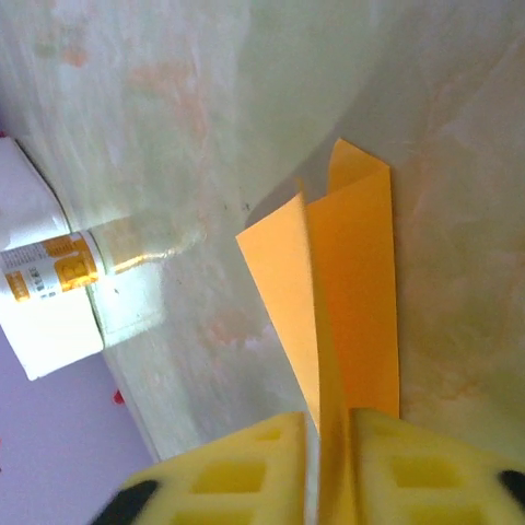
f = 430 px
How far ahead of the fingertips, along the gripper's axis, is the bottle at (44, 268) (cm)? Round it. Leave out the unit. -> 25
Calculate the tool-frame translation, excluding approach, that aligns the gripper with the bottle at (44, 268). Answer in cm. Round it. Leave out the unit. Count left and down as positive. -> [24, 8]
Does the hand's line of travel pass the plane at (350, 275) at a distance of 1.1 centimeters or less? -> no
